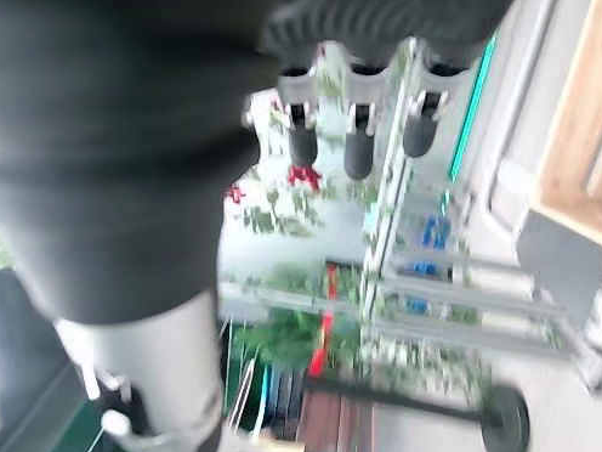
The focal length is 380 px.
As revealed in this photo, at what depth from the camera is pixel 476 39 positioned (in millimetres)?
92

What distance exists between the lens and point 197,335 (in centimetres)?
7.2

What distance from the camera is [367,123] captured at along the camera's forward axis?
165mm

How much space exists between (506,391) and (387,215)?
0.912m

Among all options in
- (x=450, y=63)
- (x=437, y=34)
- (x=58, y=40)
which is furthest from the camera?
(x=450, y=63)

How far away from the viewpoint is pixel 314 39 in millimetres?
90

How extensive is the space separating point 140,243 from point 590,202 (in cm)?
54.4

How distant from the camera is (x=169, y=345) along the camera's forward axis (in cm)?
6.9

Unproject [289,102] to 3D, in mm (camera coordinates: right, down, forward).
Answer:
(-4, -48, 153)

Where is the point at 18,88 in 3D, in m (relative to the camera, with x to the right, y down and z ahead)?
(-0.035, -0.017, 0.050)

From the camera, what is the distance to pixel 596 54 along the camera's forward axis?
0.430 metres

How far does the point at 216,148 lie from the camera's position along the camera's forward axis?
0.062m

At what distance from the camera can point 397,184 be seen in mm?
1014

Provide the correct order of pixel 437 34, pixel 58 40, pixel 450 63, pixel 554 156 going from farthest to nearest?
pixel 554 156 → pixel 450 63 → pixel 437 34 → pixel 58 40

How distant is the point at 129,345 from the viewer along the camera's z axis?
0.067 metres

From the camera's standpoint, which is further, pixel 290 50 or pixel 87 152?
pixel 290 50

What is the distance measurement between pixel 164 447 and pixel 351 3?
0.097 metres

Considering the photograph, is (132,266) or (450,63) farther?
(450,63)

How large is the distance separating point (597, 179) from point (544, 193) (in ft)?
0.193

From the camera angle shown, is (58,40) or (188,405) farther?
(188,405)

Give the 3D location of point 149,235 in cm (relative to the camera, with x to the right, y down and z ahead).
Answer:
(-2.4, 0.2, 6.1)

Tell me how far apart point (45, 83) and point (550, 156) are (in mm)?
539
